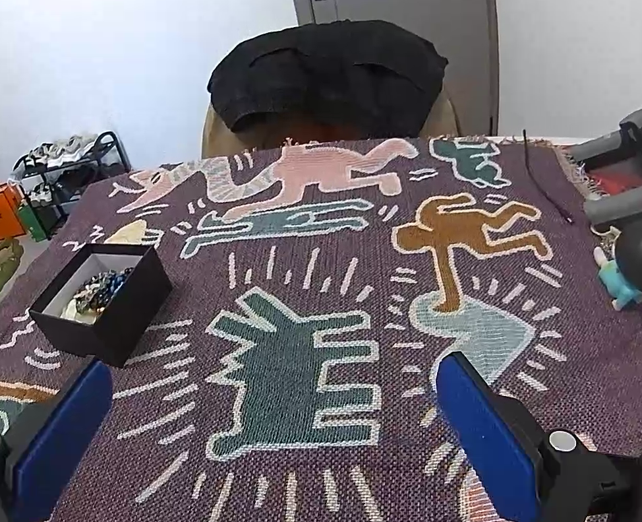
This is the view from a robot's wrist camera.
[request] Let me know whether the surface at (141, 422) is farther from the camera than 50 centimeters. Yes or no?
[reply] No
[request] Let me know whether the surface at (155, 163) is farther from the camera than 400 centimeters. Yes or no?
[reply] No
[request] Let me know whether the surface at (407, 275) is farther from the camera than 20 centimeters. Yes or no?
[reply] Yes
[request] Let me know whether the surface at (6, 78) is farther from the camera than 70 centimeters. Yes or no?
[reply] Yes
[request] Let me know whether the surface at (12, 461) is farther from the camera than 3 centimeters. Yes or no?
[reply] Yes
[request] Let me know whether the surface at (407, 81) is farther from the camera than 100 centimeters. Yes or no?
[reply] No
